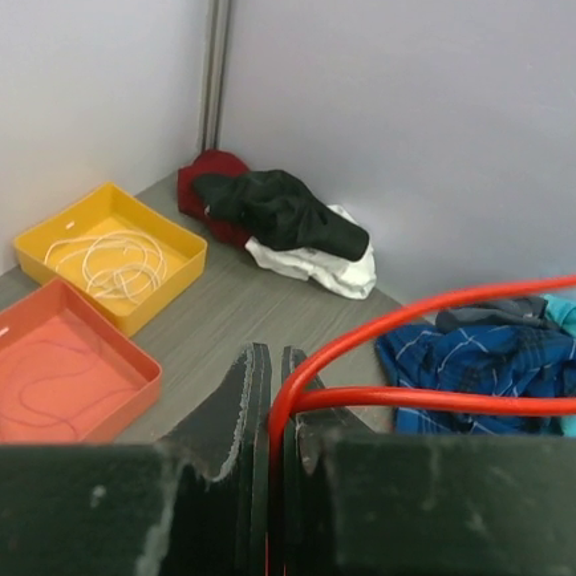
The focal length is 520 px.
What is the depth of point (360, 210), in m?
0.855
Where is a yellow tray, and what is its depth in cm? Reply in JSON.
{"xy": [108, 209], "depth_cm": 83.0}
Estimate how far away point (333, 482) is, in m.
0.036
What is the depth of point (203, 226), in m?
0.874
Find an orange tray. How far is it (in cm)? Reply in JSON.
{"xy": [43, 373], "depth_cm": 65.0}
